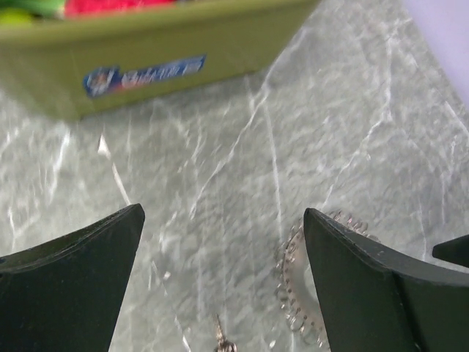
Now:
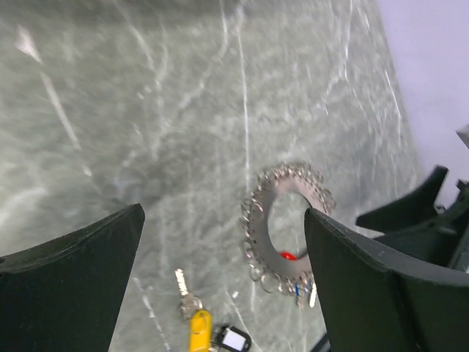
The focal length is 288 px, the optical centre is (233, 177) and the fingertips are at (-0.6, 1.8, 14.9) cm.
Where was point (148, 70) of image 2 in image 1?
[186, 148]
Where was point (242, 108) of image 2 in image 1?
[271, 166]
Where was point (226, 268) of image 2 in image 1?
[261, 316]
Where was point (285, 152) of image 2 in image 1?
[321, 202]
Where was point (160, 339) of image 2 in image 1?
out of view
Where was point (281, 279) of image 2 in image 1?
[321, 330]
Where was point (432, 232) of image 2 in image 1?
out of view
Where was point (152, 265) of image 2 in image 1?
[190, 309]
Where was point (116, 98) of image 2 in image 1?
[161, 174]
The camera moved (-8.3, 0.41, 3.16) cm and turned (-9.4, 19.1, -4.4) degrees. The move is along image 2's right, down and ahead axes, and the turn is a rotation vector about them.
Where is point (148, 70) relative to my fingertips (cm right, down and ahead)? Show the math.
In image 1: (186, 148)
Lens distortion: small
With the camera's turn undone = (186, 148) rotated by (9.4, -19.1, 4.4) degrees = (79, 84)
Disparity in x = 79 − 148 = -69 px
Pixels from centre = 79 − 233 = -154 px
Depth = (focal length × move right − pixels from centre × move ahead) / disparity = (288 × (-8.3) − (-154) × 3.16) / (-69) = (-2390.4 − (-486.64)) / (-69) = -1903.76 / (-69) = 27.6 cm
Right of the camera ≈ -8.2 cm
Down from the camera ≈ -10.4 cm
Offset = (right, down, depth) − fingertips = (-8.2, -10.4, 27.6) − (-0.6, 1.8, 14.9) = (-7.6, -12.2, 12.7) cm
If I closed now, would that point be between the fingertips? no
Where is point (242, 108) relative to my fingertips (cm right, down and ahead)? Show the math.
In image 1: (271, 166)
Lens distortion: small
With the camera's turn undone = (271, 166) rotated by (9.4, -19.1, 4.4) degrees = (176, 116)
Disparity in x = 176 − 242 = -66 px
Pixels from centre = 176 − 233 = -57 px
Depth = (focal length × move right − pixels from centre × move ahead) / disparity = (288 × (-8.3) − (-57) × 3.16) / (-66) = (-2390.4 − (-180.12)) / (-66) = -2210.28 / (-66) = 33.5 cm
Right of the camera = (x − centre x) × depth / focal length = (242 − 233) × 33.5 / 288 = 1.0 cm
Down from the camera = (y − centre y) × depth / focal length = (108 − 177) × 33.5 / 288 = -8.0 cm
Offset = (right, down, depth) − fingertips = (1.0, -8.0, 33.5) − (-0.6, 1.8, 14.9) = (1.6, -9.8, 18.6) cm
If I closed now, would that point be between the fingertips? no
